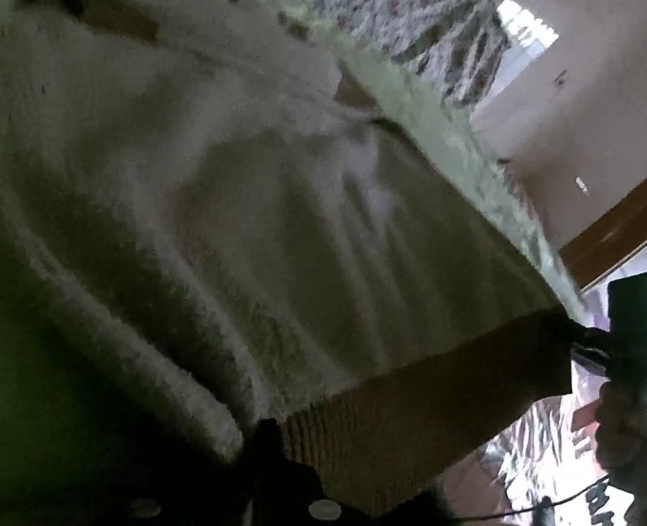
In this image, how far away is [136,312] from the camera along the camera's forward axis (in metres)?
0.126

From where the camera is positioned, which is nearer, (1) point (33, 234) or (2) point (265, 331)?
(1) point (33, 234)

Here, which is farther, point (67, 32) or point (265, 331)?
point (67, 32)

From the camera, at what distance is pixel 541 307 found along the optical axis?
0.365 metres

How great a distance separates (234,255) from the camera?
0.191 meters

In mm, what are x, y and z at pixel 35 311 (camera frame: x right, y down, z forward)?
(-92, 13, 109)

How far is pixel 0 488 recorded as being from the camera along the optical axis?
0.254ft

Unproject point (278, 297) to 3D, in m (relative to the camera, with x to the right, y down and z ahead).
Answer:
(-0.021, 0.016, 0.196)

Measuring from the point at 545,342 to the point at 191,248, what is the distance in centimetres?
32.1

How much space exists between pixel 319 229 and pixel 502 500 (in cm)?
109.5

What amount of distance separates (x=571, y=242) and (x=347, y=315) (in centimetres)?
218.5

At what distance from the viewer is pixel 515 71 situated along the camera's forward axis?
1.467 m

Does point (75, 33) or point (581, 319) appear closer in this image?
point (75, 33)

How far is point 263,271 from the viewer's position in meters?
0.199

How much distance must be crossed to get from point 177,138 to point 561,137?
2.192m

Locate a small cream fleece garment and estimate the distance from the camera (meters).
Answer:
[175, 195], 0.188 meters

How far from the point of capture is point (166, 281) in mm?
136

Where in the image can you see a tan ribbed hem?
(416, 409)

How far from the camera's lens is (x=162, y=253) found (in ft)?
0.483
